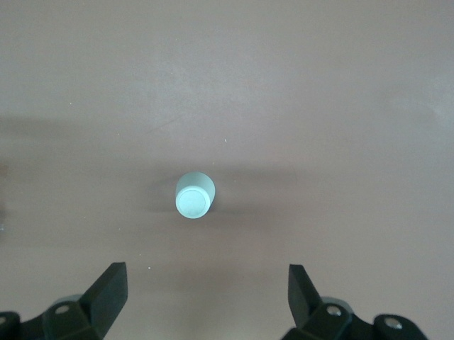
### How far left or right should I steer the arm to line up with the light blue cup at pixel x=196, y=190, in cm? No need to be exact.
4 centimeters to the left.

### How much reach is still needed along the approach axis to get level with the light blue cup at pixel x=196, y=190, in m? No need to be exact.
It's 0.28 meters.

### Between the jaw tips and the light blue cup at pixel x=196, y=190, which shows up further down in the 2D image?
The jaw tips are further down in the 2D image.

